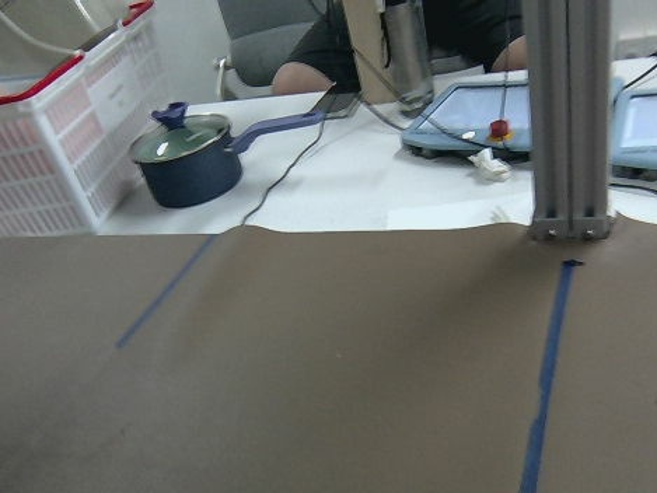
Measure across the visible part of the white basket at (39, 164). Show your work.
Real span ≈ 22.1 cm
Edges: (28, 90), (101, 222)
Apparent span = √((101 − 28)² + (222 − 90)²) = 151 px
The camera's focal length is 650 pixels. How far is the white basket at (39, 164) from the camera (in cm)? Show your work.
Depth = focal length × real span / apparent span = 650 × 22.1 / 151 = 95.1 cm
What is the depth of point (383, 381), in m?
0.504
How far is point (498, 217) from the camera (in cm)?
82.8
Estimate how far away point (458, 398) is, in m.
0.473
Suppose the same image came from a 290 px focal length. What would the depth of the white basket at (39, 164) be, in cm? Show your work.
Depth = focal length × real span / apparent span = 290 × 22.1 / 151 = 42.4 cm
